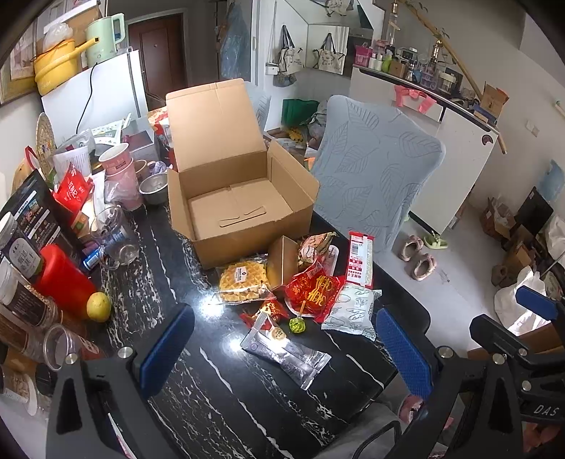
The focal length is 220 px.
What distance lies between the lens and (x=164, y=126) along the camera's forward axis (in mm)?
472

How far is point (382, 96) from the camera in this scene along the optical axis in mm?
1295

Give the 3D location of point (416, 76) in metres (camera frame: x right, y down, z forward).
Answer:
(0.974, -1.137, 1.112)

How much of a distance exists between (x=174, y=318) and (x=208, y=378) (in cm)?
27.3

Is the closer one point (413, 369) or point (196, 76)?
point (413, 369)

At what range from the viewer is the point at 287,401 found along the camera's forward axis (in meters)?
0.256

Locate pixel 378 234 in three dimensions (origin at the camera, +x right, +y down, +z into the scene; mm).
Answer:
(327, 13, 708)

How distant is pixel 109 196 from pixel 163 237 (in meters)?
0.163

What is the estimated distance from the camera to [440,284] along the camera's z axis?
1201 mm

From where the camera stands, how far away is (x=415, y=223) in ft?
5.189

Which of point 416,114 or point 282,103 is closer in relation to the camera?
point 416,114

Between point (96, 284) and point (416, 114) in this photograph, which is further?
point (416, 114)

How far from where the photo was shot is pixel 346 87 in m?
1.758

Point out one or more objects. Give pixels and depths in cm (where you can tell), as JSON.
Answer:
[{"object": "green candy", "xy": [296, 326], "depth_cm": 32.0}, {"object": "clear wrapper", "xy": [284, 350]}, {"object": "yellow waffle pack", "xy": [242, 278], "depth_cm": 35.8}, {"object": "red container", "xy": [62, 278]}, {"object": "glass pitcher", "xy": [114, 237]}, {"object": "long red-and-white packet", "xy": [360, 258], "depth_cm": 43.0}]

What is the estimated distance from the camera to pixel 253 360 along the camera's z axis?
0.983 ft

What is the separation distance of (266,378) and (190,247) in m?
0.302

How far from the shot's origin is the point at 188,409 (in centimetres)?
23.1

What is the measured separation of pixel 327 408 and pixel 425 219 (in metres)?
1.695
